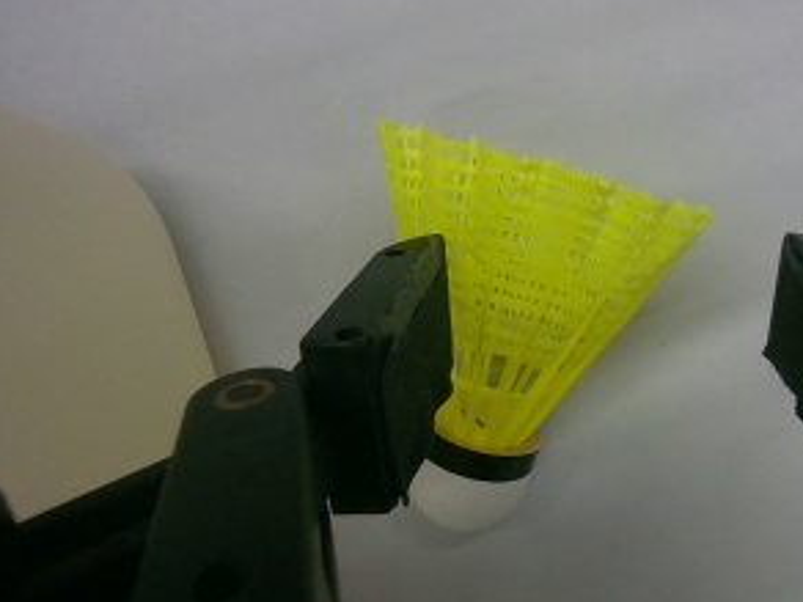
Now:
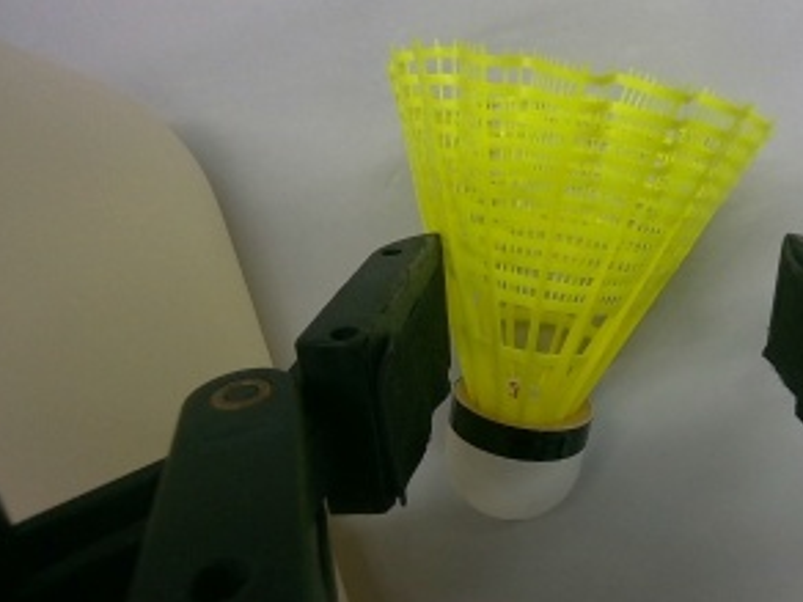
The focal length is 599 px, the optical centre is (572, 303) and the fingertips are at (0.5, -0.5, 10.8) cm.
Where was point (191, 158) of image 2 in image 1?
[146, 199]
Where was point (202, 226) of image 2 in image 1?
[158, 264]
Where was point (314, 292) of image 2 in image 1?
[265, 330]
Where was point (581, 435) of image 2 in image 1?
[529, 461]
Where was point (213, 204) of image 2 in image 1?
[167, 243]
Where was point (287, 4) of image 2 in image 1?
[244, 68]
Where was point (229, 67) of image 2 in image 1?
[186, 120]
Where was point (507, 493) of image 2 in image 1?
[464, 509]
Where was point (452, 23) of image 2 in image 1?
[406, 96]
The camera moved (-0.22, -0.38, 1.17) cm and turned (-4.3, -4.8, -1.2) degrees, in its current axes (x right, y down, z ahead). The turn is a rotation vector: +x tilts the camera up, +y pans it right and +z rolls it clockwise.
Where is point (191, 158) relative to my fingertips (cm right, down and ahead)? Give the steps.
In image 1: (146, 199)
Lens distortion: small
Without the rotation = (146, 199) rotated by (4.3, 4.8, 1.2) degrees = (214, 151)
Parallax in x = 214 - 191 = 23 px
Pixels from centre = 214 - 572 = -358 px
Depth = (focal length * move right - pixels from centre * move ahead) / parallax = (599 * (-0.22) - (-358) * 1.17) / 23 = (-131.78 - (-418.86)) / 23 = 287.08 / 23 = 12.5 cm
Right of the camera = (x - centre x) * depth / focal length = (191 - 572) * 12.5 / 599 = -8.0 cm
Down from the camera = (y - centre y) * depth / focal length = (158 - 303) * 12.5 / 599 = -3.0 cm
Offset = (right, down, depth) - fingertips = (-8.0, -3.0, 12.5) - (0.5, -0.5, 10.8) = (-8.5, -2.5, 1.7) cm
Is that point where the fingertips would close? no
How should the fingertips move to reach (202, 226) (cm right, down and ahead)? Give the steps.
In image 1: (158, 264)
Lens distortion: small
Without the rotation = (158, 264) rotated by (4.3, 4.8, 1.2) degrees = (227, 214)
Parallax in x = 227 - 202 = 25 px
Pixels from centre = 227 - 572 = -345 px
Depth = (focal length * move right - pixels from centre * move ahead) / parallax = (599 * (-0.22) - (-345) * 1.17) / 25 = (-131.78 - (-403.65)) / 25 = 271.87 / 25 = 10.9 cm
Right of the camera = (x - centre x) * depth / focal length = (202 - 572) * 10.9 / 599 = -6.7 cm
Down from the camera = (y - centre y) * depth / focal length = (226 - 303) * 10.9 / 599 = -1.4 cm
Offset = (right, down, depth) - fingertips = (-6.7, -1.4, 10.9) - (0.5, -0.5, 10.8) = (-7.2, -0.9, 0.1) cm
Is that point where the fingertips would close? no
